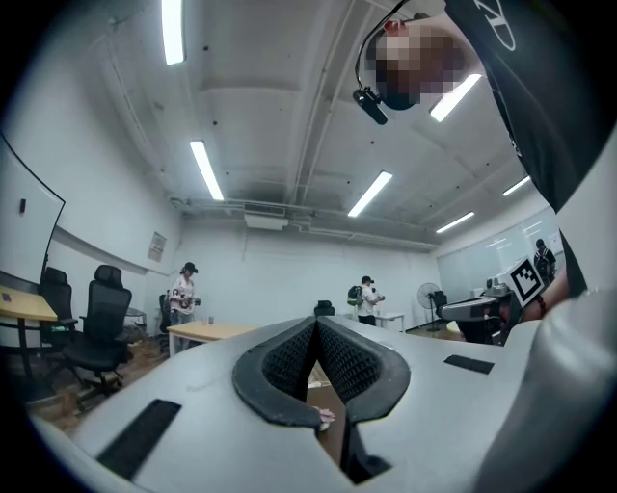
- What distance is pixel (445, 260) from the camera at? In metres, please. No need to be exact.
= 4.5
- Tell me if pixel (249, 152) is nearer to the camera than 5.3 m. (yes/no)
= yes
- Between pixel (312, 126) and pixel (288, 316), which is nearer the lens?
= pixel (312, 126)
- If I'm looking through this camera, how far away is pixel (211, 236)? In metres, please. No need to be exact.
= 3.4
